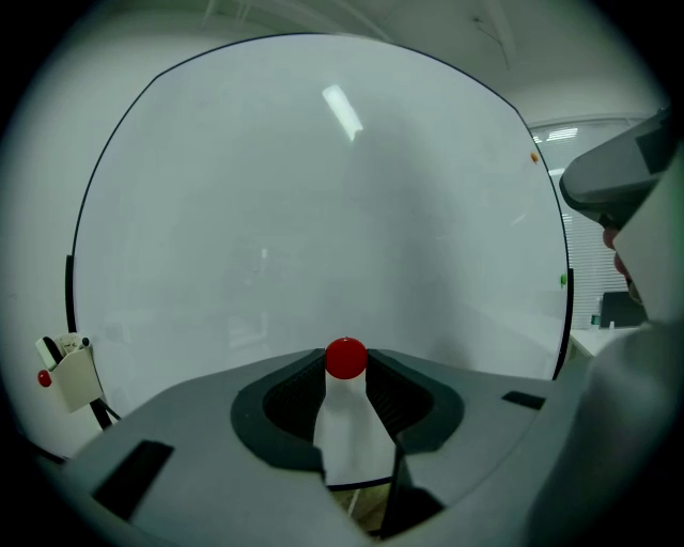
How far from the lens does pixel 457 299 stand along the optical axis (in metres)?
0.146

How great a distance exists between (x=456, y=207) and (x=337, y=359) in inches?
7.62

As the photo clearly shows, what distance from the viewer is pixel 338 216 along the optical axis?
136 mm

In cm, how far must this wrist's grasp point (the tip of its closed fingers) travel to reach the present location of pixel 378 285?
5.4

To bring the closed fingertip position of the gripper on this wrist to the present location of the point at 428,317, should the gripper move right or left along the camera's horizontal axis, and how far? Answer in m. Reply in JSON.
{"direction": "right", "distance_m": 0.072}

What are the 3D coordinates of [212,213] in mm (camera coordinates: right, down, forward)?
(-124, -56, 122)

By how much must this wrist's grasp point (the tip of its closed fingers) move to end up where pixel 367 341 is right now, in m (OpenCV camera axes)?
(0.012, 0.007, 0.023)

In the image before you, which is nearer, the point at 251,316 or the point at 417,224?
the point at 251,316

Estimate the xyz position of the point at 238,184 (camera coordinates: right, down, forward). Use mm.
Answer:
(-99, -83, 126)

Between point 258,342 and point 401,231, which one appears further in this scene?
point 401,231

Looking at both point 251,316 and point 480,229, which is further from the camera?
point 480,229

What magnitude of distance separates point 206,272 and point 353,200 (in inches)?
5.84

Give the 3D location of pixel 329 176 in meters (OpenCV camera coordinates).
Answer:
(-0.013, -0.089, 0.137)

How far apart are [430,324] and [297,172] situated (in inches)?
7.53

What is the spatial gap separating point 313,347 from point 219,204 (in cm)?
15.7

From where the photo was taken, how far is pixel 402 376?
0.063 meters

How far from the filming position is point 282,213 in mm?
130

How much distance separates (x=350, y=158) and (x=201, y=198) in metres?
0.153

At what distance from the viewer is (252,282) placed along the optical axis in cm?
12.4

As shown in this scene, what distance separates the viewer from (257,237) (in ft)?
0.415

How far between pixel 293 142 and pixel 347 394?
253mm

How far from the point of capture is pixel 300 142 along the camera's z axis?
5.30 inches

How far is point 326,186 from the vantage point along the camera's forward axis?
0.136 metres

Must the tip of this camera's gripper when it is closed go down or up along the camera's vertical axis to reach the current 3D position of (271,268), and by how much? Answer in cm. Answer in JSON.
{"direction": "up", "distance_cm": 5.6}

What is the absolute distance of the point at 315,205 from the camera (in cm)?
13.4
